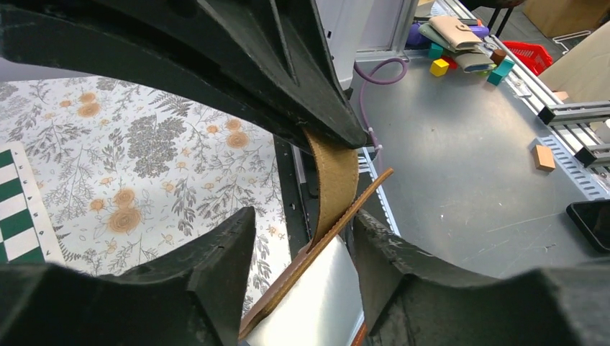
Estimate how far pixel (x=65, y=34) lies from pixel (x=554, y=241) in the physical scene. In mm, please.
590 mm

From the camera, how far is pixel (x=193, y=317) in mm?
73 mm

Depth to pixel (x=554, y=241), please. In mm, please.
456 mm

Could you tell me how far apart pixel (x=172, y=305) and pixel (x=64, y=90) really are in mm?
758 mm

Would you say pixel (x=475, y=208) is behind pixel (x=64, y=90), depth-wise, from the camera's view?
Nope

